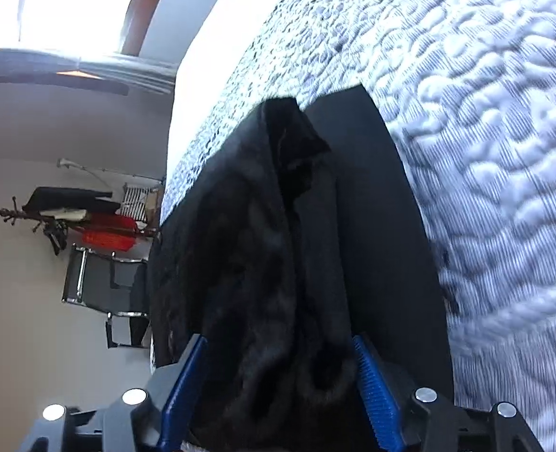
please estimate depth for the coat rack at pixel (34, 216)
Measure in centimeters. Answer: 169 centimeters.
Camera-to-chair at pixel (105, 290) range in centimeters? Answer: 174 centimeters.
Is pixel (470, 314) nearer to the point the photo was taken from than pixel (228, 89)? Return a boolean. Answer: True
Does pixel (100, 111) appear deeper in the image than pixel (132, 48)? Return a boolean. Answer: True
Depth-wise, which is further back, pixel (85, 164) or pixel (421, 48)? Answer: Pixel (85, 164).
